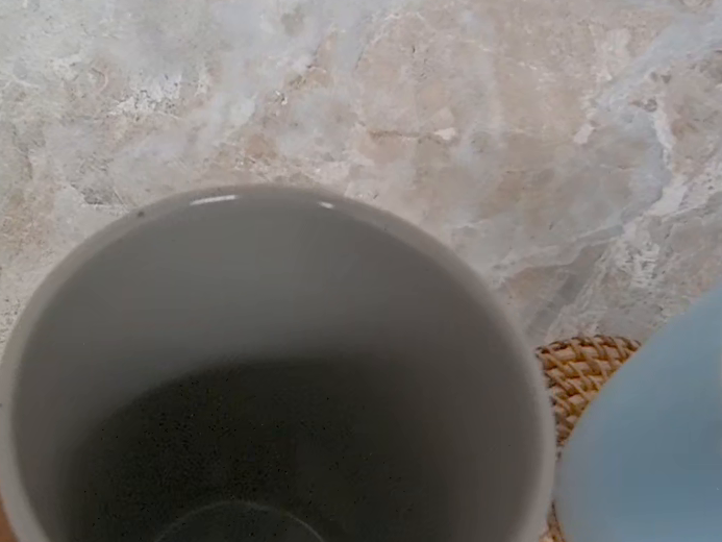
Camera distance of the spot at [23, 149]? I need it in inches. Number only. -> 10.3
How far is the spot at [138, 144] from me, looking through this camera? I need it in inches. Number only. -> 10.6
Estimate, in the real 3D scene, the distance from the spot at [23, 149] to the spot at [573, 280]. I need it in inches. Number only. -> 8.4
What is the direct line distance between the spot at [79, 117] and the spot at [28, 41]? I need it in inches. Number only. -> 1.7
Based on this photo, what's the distance between the spot at [138, 144] and the spot at [182, 46]? I need it in inches. Number only. -> 1.9
How far is the spot at [28, 41] from where the picture was taken? I need it in inches. Number only. -> 11.1
At what distance from the camera does the spot at [701, 219] appear? I need it in inches. Number only. -> 11.5
Compute the depth of the spot at [573, 280] in camera coordinates. I need it in inches. Number only. -> 10.8
